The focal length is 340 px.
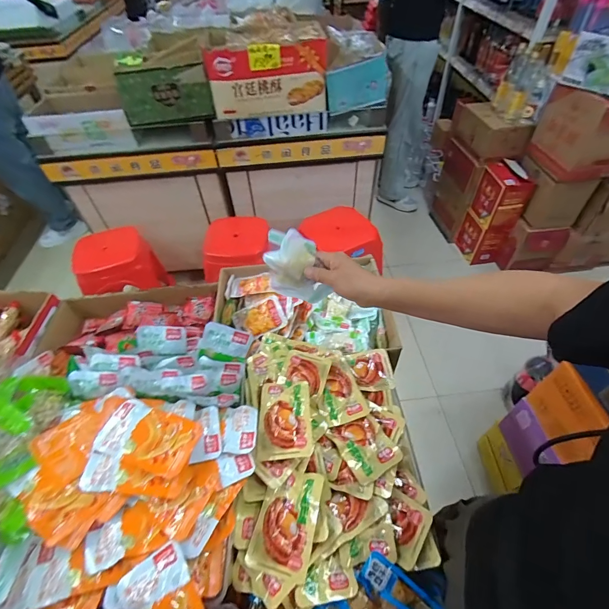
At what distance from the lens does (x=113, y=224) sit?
1.57 metres

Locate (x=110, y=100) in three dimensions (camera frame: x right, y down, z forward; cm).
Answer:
(-79.0, -83.3, 136.8)

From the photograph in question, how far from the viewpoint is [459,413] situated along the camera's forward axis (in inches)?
56.41

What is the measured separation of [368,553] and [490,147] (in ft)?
6.37

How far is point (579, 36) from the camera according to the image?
1.35m

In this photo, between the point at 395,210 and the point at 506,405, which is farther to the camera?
the point at 395,210

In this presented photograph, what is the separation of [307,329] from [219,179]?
1.01 m

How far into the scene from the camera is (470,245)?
6.288 ft

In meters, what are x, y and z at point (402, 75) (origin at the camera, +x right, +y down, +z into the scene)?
(0.459, -1.071, 1.569)

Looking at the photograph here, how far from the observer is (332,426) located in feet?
1.63

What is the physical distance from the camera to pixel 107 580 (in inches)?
13.91

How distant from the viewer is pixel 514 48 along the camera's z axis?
1.79 metres

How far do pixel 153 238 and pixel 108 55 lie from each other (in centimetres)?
88.4

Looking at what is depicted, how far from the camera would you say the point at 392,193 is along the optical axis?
2287 mm

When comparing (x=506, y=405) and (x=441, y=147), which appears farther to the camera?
(x=441, y=147)

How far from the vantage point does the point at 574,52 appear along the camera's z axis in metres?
1.33

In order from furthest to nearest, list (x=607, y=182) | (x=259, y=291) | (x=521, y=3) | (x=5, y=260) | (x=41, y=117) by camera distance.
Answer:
(x=5, y=260)
(x=521, y=3)
(x=607, y=182)
(x=41, y=117)
(x=259, y=291)

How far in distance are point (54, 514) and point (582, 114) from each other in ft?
6.52

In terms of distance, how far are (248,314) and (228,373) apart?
235mm

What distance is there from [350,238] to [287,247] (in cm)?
102.2

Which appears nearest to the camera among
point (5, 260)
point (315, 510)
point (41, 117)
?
point (315, 510)

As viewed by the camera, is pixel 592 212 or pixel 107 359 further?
pixel 592 212

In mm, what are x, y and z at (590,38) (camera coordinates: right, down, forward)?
(1111, -1033, 1303)
